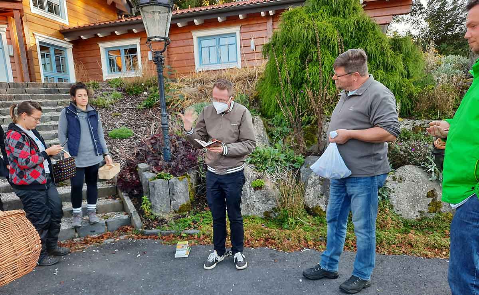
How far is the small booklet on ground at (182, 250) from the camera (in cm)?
326.6
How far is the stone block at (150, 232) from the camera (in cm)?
376.2
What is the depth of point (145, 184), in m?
4.268
